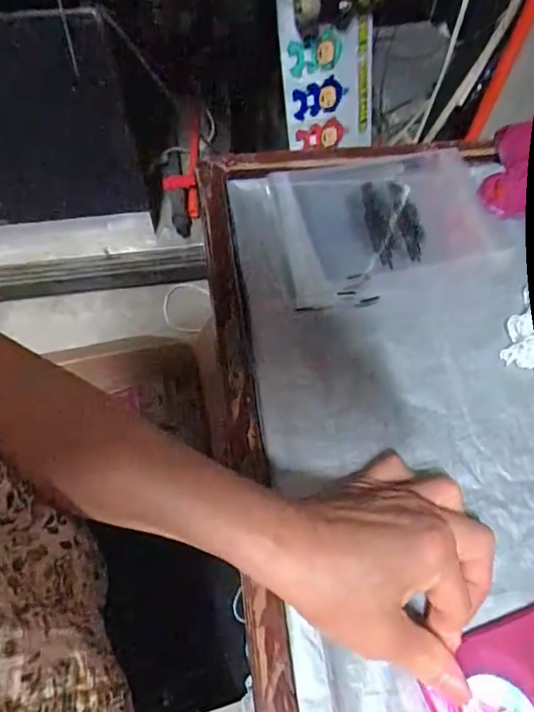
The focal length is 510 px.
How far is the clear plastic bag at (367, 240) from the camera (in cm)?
44.0
